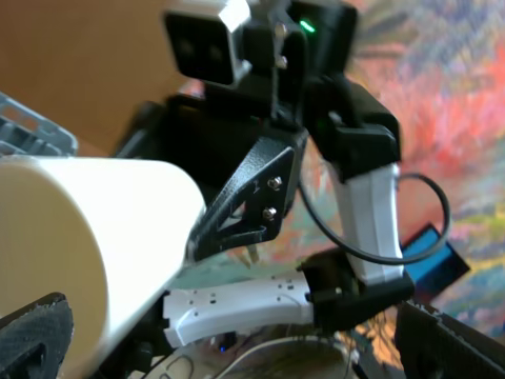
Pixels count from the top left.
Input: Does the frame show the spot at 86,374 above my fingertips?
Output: No.
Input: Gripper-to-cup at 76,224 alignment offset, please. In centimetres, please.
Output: 5 cm to the left and 2 cm up.
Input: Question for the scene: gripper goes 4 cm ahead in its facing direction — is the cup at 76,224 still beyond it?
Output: No.
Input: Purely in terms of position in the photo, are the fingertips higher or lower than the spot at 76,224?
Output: Lower.
